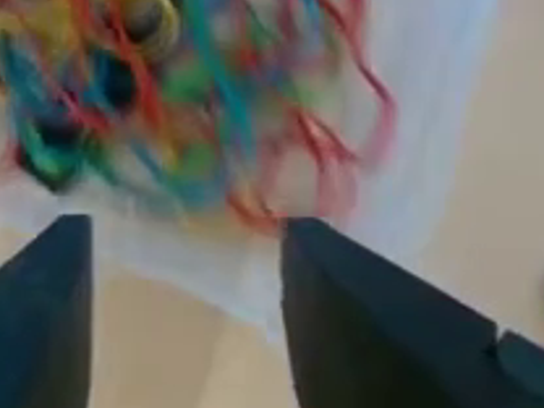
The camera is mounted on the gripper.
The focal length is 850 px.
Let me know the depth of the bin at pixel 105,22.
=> 25.6 cm
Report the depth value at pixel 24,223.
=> 28.8 cm
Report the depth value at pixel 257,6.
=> 28.4 cm
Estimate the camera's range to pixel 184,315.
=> 29.4 cm
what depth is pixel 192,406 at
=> 29.4 cm
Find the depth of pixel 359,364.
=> 8.6 cm
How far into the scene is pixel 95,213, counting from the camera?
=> 28.9 cm
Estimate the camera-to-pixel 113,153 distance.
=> 27.2 cm
